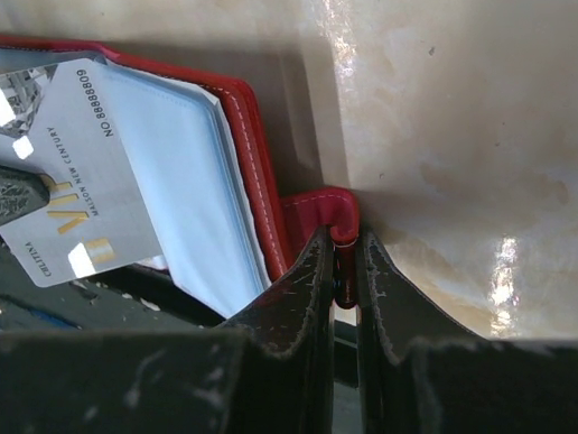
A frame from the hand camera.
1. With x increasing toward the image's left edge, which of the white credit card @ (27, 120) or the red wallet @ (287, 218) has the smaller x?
the red wallet
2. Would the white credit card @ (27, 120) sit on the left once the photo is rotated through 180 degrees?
no
